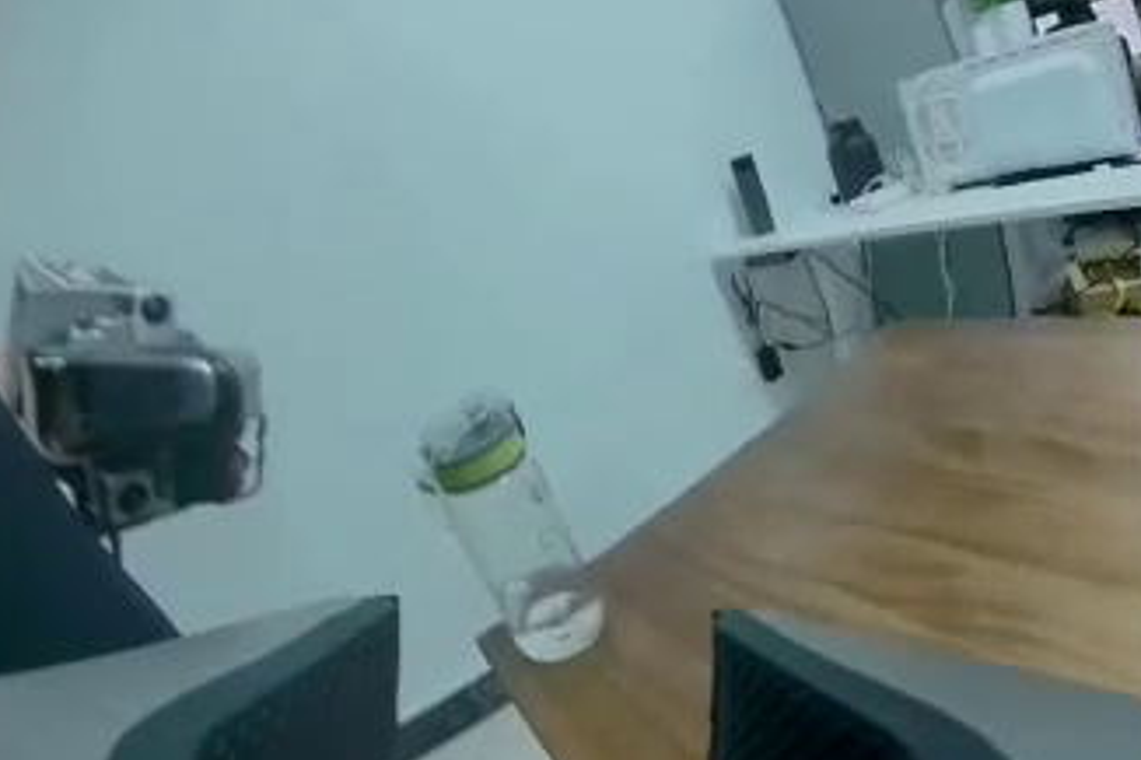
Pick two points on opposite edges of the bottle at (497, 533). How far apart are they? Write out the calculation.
Physical size ≈ 6.4 cm
Opposite edges: (462, 549), (559, 508)
Size in pixels = √((559 − 462)² + (549 − 508)²) = 105 px
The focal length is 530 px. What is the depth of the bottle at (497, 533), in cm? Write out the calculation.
Depth = focal length × physical size ÷ size in pixels = 530 × 6.4 ÷ 105 = 32.3 cm
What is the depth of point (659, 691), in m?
0.279
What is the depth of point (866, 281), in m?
1.706
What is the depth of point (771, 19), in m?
1.514
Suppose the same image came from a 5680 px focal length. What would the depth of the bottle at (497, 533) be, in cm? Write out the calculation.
Depth = focal length × physical size ÷ size in pixels = 5680 × 6.4 ÷ 105 = 346.2 cm
